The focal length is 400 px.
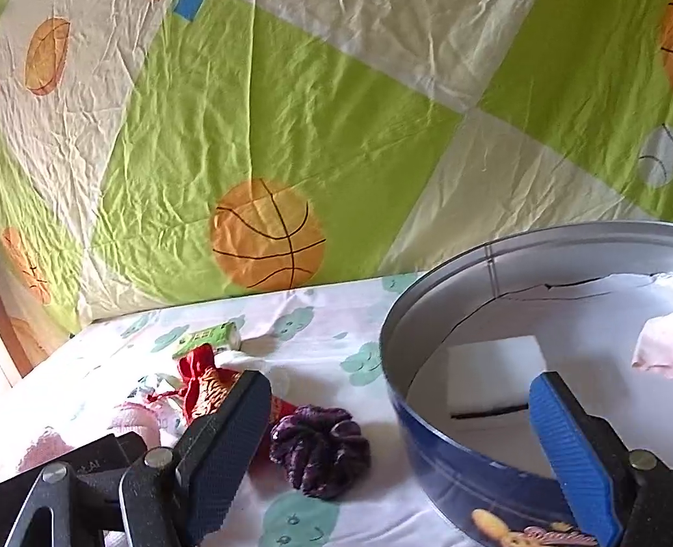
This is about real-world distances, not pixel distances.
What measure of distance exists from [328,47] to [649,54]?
341 millimetres

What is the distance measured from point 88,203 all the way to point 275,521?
1.701ft

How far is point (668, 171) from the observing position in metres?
0.313

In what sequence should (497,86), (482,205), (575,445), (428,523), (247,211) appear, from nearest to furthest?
(575,445) → (428,523) → (497,86) → (482,205) → (247,211)

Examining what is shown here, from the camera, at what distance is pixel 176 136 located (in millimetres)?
428

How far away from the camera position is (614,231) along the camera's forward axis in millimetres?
274

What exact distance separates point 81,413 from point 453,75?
52.5 centimetres

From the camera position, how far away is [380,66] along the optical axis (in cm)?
34.7

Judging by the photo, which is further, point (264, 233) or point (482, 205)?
point (264, 233)

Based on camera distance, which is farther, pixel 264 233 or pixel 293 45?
pixel 264 233

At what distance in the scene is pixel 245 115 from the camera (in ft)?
1.309

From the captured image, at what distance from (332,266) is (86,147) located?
0.397m

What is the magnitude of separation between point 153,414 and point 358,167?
0.301 metres

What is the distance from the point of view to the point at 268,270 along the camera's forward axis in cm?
49.2

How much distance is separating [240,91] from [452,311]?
310 mm

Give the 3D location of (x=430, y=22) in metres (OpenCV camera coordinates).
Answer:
(0.080, -0.239, 0.318)

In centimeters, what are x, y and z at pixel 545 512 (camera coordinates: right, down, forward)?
(6.7, 8.3, 10.4)

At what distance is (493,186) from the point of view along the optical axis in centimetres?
39.3

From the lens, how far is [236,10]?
35.2 centimetres

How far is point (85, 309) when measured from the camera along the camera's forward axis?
62.8cm

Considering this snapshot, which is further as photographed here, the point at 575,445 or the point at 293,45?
the point at 293,45

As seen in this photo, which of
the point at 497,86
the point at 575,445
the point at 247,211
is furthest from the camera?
the point at 247,211

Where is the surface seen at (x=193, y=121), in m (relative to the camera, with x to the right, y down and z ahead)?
(-0.169, -0.170, 0.416)
